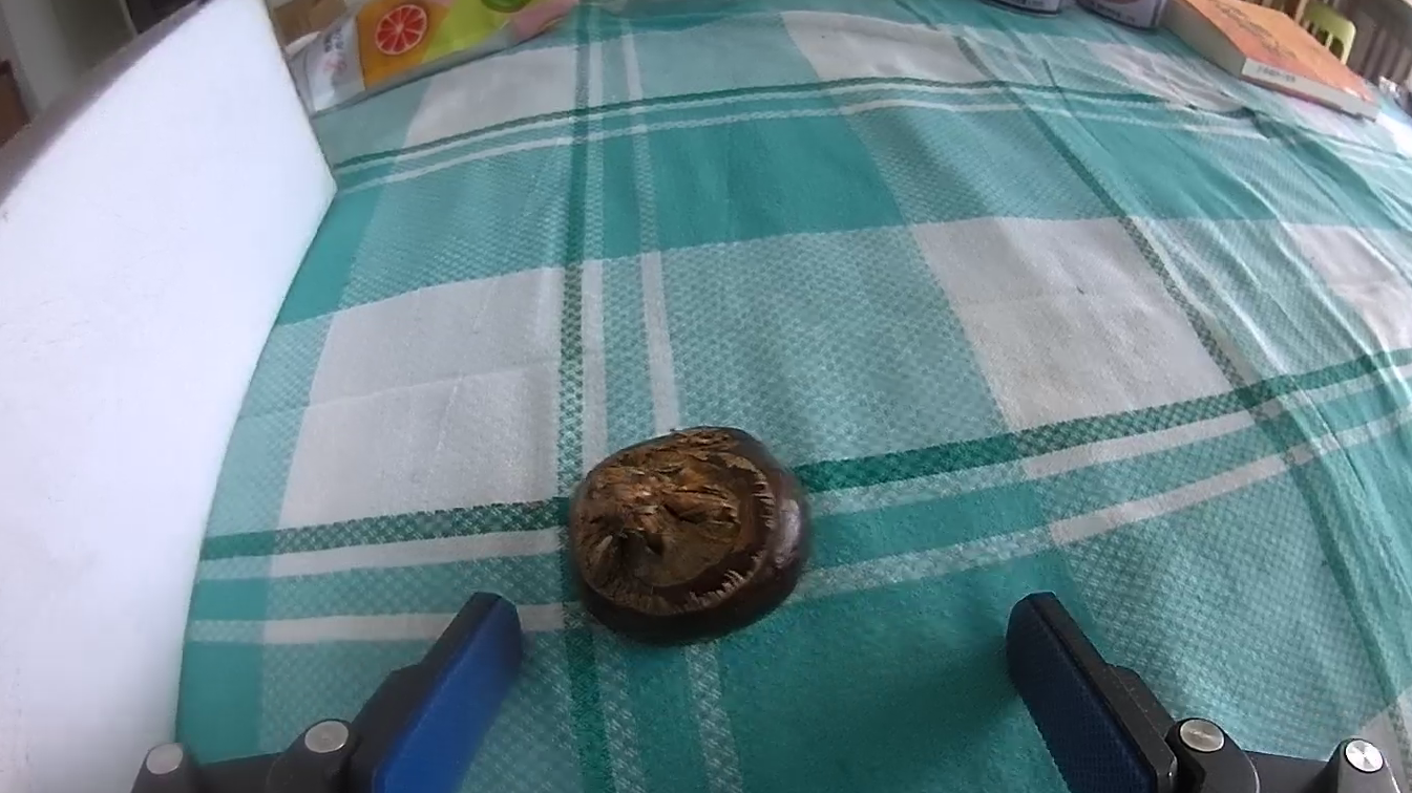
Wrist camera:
Who's farther from the camera here, the dried fruit or the worktop?
[A] the worktop
[B] the dried fruit
A
Can you estimate how wide the dried fruit actually is?
[A] 73 mm
[B] 130 mm
[C] 41 mm
[D] 23 mm
C
What's the spatial distance between the worktop near (982, 316) and the dried fruit near (690, 533)?
[A] 202 mm
[B] 101 mm
B
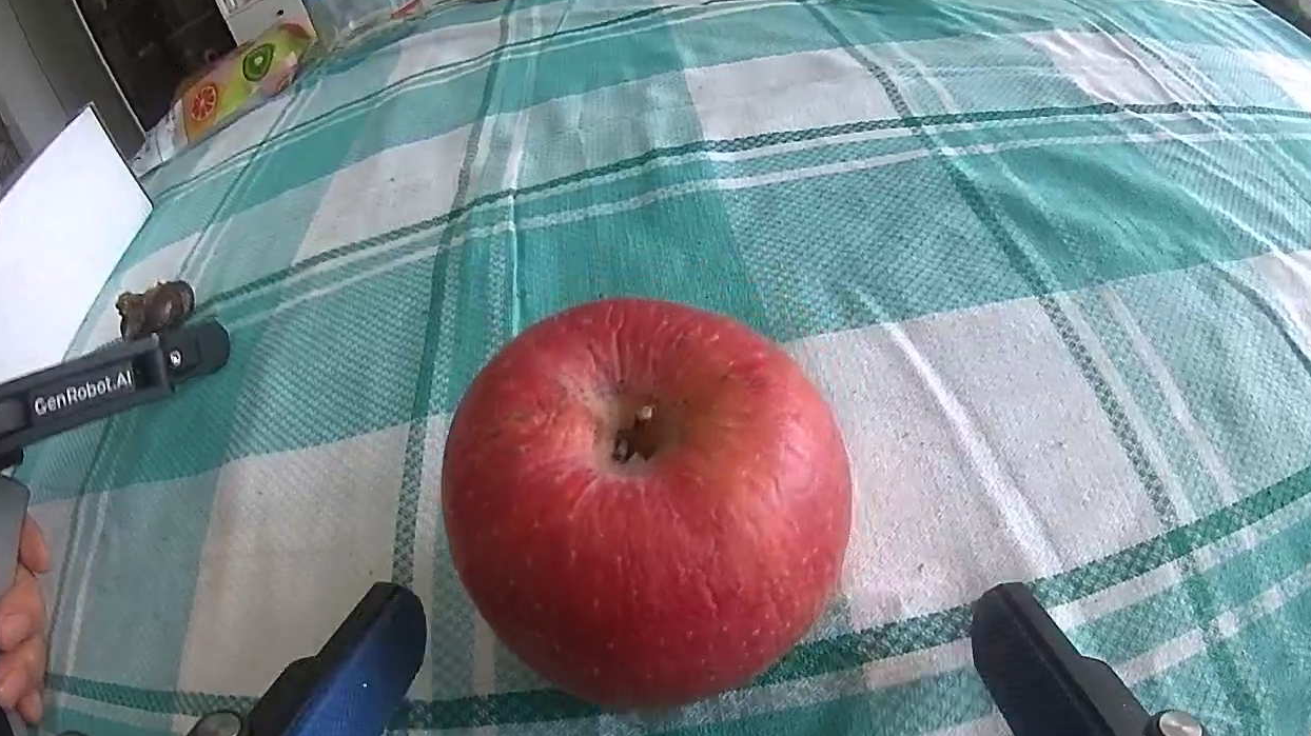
Can you estimate how wide the red apple actually is?
[A] 59 mm
[B] 115 mm
[C] 223 mm
A
